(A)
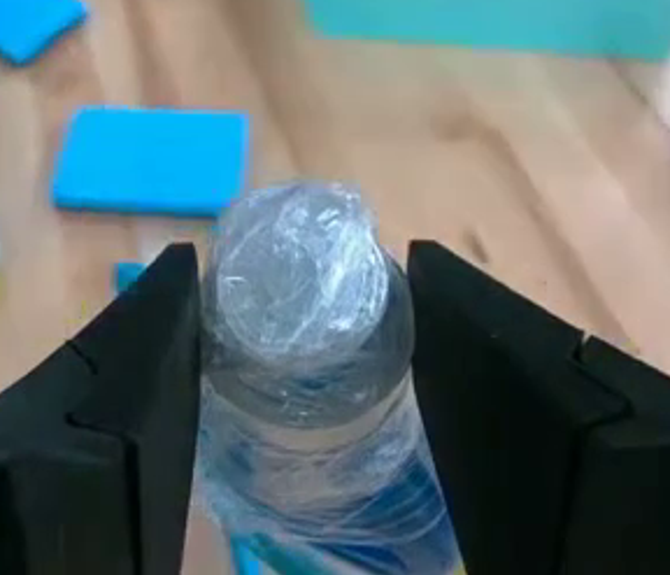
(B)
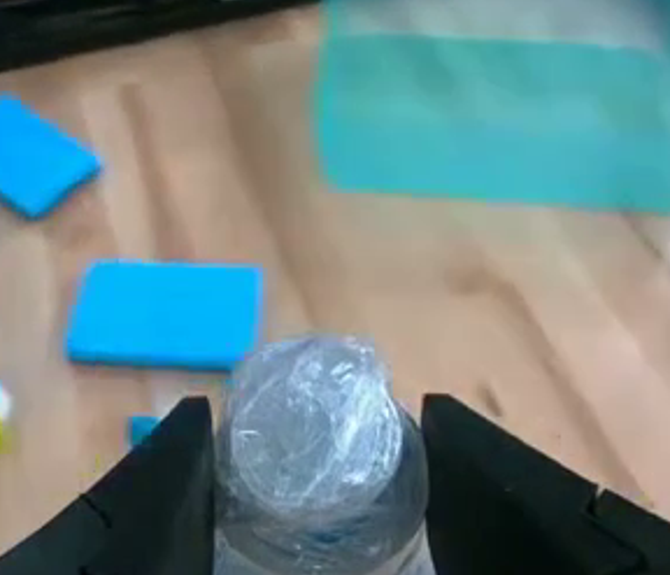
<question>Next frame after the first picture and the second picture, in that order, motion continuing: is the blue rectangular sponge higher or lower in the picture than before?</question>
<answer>Lower</answer>
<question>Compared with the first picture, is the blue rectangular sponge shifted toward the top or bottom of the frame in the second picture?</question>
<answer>Bottom</answer>
